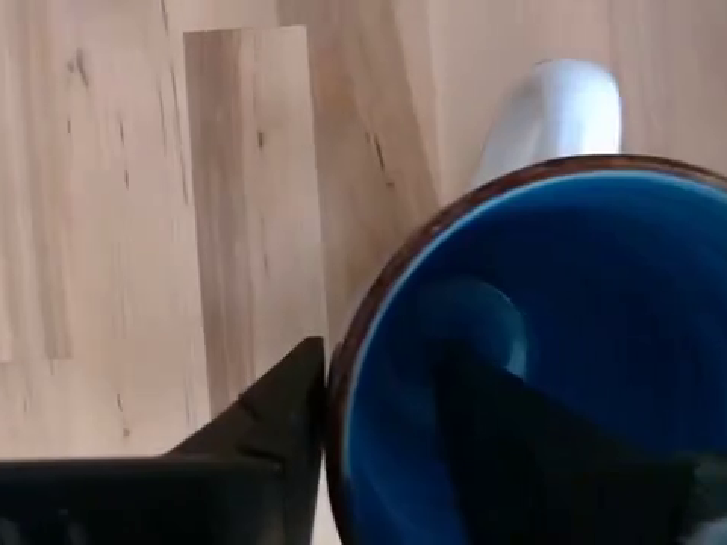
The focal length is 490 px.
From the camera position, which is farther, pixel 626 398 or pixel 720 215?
pixel 626 398

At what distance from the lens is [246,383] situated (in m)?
0.173

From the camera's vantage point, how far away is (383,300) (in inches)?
2.95

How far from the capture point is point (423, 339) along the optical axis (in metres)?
0.138

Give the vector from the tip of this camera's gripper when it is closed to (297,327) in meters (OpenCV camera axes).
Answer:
(-0.028, 0.000, 0.065)

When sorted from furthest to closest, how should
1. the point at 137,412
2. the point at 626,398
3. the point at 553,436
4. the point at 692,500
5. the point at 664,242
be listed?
the point at 137,412 > the point at 626,398 > the point at 664,242 > the point at 553,436 > the point at 692,500

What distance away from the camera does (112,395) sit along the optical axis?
0.170m

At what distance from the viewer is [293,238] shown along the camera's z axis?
17.4cm

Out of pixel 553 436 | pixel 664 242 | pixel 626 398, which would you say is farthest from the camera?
pixel 626 398

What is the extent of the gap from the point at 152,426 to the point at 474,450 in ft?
0.432

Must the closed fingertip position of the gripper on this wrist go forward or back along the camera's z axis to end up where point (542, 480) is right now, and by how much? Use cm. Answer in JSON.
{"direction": "back", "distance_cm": 4.9}

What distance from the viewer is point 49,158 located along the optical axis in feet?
0.554

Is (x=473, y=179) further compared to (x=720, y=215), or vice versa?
(x=473, y=179)

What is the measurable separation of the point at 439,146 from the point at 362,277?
5.5 cm

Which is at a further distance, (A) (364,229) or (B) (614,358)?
(A) (364,229)

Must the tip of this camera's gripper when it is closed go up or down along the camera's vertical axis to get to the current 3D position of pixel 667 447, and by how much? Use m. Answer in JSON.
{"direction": "down", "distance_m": 0.019}

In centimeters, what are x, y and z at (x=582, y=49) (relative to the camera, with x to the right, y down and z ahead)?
(7.9, -8.1, 18.2)

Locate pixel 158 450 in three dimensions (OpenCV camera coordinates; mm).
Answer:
(-73, 63, 171)

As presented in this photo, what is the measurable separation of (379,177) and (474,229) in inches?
3.50

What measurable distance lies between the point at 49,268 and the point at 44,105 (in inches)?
2.29

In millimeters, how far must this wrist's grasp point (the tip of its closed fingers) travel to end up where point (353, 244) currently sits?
73

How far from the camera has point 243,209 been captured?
17.3 centimetres

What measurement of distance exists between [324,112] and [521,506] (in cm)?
14.5

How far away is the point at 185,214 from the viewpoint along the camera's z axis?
0.564 feet

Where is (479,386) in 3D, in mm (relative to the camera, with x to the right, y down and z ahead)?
(19, 19, 81)

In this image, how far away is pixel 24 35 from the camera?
16.8cm

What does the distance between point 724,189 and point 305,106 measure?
13.3 centimetres
